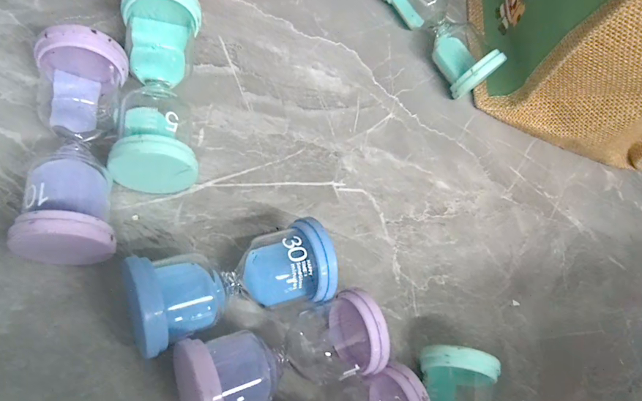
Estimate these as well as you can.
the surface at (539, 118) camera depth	39.8 cm.
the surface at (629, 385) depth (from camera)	36.4 cm.
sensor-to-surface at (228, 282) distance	24.1 cm.
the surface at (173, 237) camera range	25.9 cm.
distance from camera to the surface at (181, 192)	26.8 cm.
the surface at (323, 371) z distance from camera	25.6 cm.
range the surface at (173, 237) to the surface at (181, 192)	2.4 cm.
